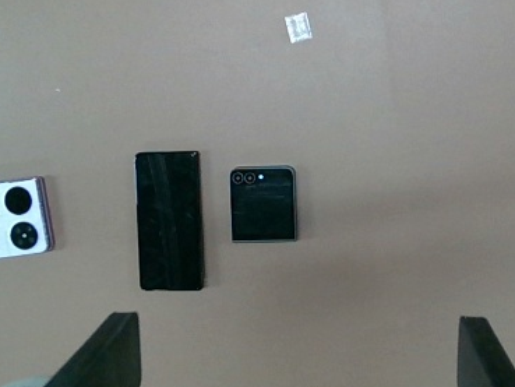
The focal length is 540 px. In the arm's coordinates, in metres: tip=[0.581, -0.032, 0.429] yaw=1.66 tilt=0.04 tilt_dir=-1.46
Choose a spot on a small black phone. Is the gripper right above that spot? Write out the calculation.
Small black phone: pixel (264, 190)
Going straight down, the gripper lands at: (342, 144)
Offset right in the image ≈ -0.088 m
Offset up in the image ≈ -0.050 m
Image right, in the arm's axes = (cos(yaw), sin(yaw)) = (cos(1.66), sin(1.66)) = (-0.089, 0.996)
Image up, in the arm's axes = (-sin(yaw), cos(yaw)) = (-0.996, -0.089)
Move = offset right × image right + offset up × image up = -0.088 × (-0.089, 0.996) + (-0.050) × (-0.996, -0.089) = (0.058, -0.083) m
Goal = tip + move = (0.581, -0.032) + (0.058, -0.083) = (0.639, -0.115) m
Length of the move = √(0.058² + (-0.083)²) = 0.101 m
Lined up (within 0.02 m)? 0.101 ≥ 0.02, so no
